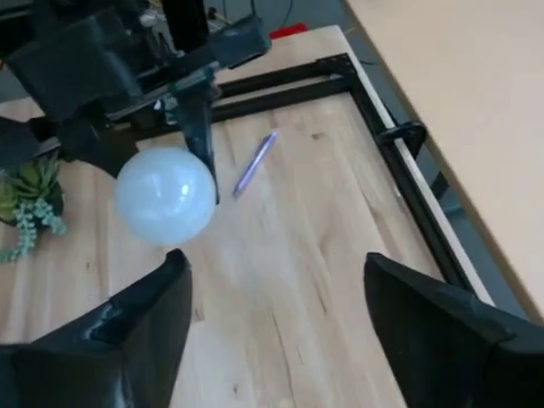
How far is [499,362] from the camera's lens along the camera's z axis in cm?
5.9

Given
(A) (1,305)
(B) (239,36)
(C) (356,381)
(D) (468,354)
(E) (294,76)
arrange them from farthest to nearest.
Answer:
(E) (294,76) > (A) (1,305) > (C) (356,381) > (B) (239,36) > (D) (468,354)

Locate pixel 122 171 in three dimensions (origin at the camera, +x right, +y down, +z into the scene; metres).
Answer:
(-0.088, -0.019, 0.210)

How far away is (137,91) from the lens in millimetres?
174

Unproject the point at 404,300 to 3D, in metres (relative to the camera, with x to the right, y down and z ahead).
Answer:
(0.029, 0.022, 0.085)

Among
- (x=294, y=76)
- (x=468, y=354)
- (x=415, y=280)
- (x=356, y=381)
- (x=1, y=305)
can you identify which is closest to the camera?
(x=468, y=354)

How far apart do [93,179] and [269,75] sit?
37.2 cm

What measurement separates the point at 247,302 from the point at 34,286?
12.64 inches

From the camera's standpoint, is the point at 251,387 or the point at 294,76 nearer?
the point at 251,387

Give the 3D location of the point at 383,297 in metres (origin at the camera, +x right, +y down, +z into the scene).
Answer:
(0.028, 0.024, 0.095)

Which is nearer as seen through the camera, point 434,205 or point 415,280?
point 415,280

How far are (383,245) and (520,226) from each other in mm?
182

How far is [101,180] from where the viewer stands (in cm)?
61.1

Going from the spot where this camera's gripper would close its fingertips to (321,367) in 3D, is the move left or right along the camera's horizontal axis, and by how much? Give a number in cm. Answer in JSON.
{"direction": "right", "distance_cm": 5.7}

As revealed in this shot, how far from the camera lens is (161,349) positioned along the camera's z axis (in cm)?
7.6

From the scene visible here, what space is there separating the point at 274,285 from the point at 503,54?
59.1 cm

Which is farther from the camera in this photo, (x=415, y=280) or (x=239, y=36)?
(x=239, y=36)

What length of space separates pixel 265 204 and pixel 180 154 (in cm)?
36.0

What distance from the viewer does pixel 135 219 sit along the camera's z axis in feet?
0.657

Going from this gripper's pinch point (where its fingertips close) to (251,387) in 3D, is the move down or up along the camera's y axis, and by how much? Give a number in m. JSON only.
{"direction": "down", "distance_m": 0.202}

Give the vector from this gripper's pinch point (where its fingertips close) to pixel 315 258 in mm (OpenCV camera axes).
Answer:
(58, 58, 413)

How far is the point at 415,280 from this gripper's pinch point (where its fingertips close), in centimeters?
3.8

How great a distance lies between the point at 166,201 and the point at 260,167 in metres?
0.419

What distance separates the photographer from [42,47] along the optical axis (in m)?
0.158

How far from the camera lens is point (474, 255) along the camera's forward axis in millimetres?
531

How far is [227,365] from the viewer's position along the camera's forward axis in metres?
0.454

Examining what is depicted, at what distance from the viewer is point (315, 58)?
722 millimetres
